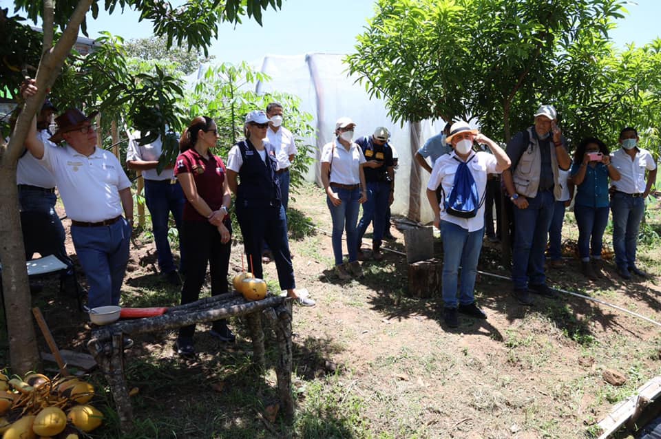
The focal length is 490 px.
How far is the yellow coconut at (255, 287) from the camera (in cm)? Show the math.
Edge pixels: (240, 289), (267, 289)
Real span ≈ 17.4 cm
Span in the image = 267 − 240 = 27 px
Depth = focal length × real span ÷ span in the image = 490 × 17.4 ÷ 27 = 315.8 cm
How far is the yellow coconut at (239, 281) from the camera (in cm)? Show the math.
Edge pixels: (249, 272), (234, 289)
Real span ≈ 15.2 cm
Span in the image = √((249 − 234)² + (289 − 272)²) = 23 px
Depth = focal length × real span ÷ span in the image = 490 × 15.2 ÷ 23 = 323.8 cm
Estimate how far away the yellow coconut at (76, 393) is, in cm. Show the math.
Edge pixels: (61, 392), (94, 392)
Real span ≈ 18.9 cm
Span in the image = 94 − 61 = 33 px
Depth = focal length × real span ÷ span in the image = 490 × 18.9 ÷ 33 = 280.6 cm
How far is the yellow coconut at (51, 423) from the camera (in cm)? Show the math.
Edge pixels: (32, 423), (67, 422)
Real span ≈ 17.7 cm
Span in the image = √((67 − 32)² + (423 − 422)²) = 35 px
Depth = focal length × real span ÷ span in the image = 490 × 17.7 ÷ 35 = 247.8 cm
